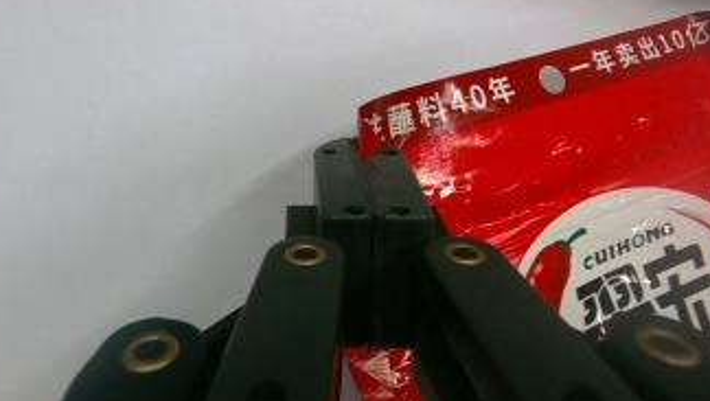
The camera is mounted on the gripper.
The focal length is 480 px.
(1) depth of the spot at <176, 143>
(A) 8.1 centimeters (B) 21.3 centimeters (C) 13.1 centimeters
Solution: (C) 13.1 centimeters
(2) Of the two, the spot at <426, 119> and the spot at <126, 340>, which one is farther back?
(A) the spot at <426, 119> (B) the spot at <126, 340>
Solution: (A) the spot at <426, 119>
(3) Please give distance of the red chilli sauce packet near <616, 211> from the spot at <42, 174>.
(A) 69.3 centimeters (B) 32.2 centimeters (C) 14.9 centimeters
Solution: (C) 14.9 centimeters
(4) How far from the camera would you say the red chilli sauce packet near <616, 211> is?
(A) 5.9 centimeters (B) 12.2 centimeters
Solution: (B) 12.2 centimeters
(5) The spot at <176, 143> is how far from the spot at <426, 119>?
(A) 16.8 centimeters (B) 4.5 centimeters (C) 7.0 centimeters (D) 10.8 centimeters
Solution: (C) 7.0 centimeters
